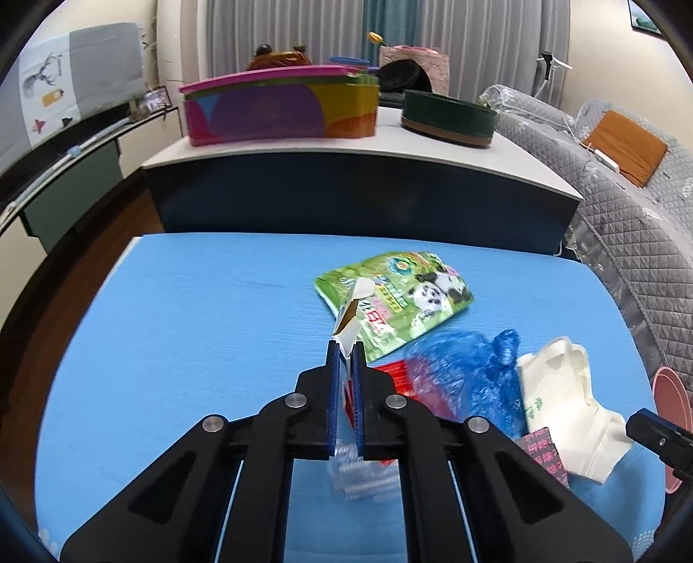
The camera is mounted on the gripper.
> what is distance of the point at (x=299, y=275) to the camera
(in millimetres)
254 millimetres
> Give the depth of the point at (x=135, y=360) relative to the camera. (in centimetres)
17.0 centimetres
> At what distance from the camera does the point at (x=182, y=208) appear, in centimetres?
29.1 centimetres
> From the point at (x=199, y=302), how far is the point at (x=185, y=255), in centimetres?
8.4 centimetres
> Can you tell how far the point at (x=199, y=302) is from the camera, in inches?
8.7 inches
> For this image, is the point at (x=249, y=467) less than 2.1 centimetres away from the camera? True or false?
False
